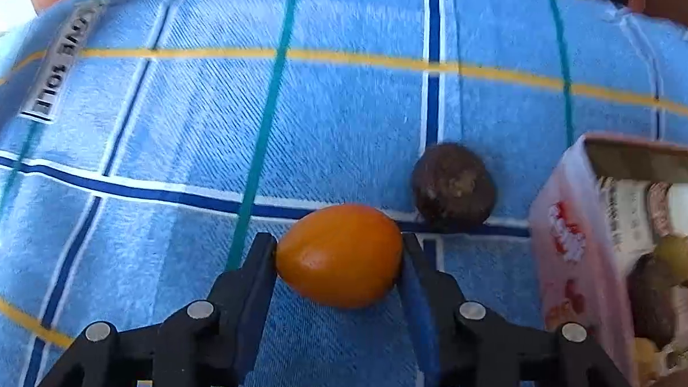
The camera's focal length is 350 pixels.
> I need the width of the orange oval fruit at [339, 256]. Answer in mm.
38 mm.
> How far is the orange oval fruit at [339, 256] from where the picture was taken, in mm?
97 mm.
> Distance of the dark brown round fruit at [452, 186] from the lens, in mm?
131 mm.
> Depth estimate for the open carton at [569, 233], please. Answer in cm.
10.5 cm.
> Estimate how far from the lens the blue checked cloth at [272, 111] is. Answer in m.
0.164 m.
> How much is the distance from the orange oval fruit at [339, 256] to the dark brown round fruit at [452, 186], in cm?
5.8 cm.
